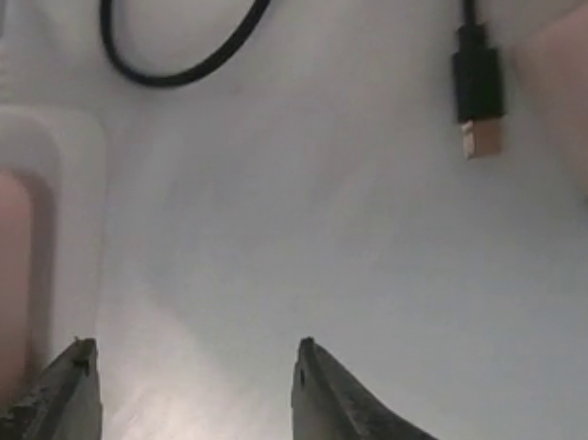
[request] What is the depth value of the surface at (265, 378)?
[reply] Roughly 0.175 m.
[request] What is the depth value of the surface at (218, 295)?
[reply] Roughly 0.172 m.
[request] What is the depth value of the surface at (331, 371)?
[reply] Roughly 0.127 m.
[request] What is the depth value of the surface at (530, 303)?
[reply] Roughly 0.172 m.
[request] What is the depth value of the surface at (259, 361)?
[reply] Roughly 0.174 m.
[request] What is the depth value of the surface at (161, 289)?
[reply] Roughly 0.172 m.
